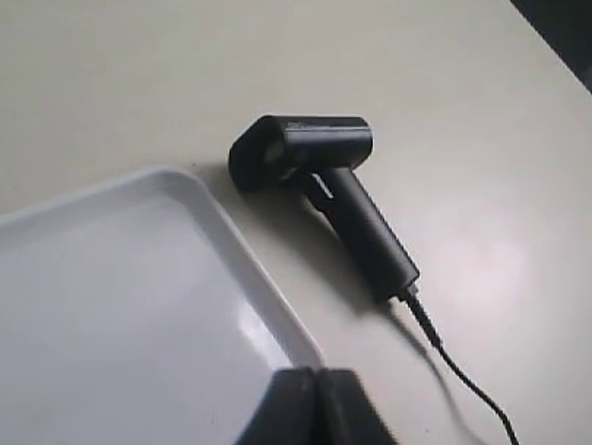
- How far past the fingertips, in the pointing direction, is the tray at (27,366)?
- About 238 millimetres.
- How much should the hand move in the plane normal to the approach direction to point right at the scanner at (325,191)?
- Move the gripper 6 millimetres to the right and 91 millimetres down.
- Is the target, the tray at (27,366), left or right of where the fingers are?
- Left, judging by the image.
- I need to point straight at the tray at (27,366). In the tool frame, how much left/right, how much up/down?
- To line the gripper up with the tray at (27,366) in its own frame, it should move 156 millimetres to the left and 134 millimetres down.
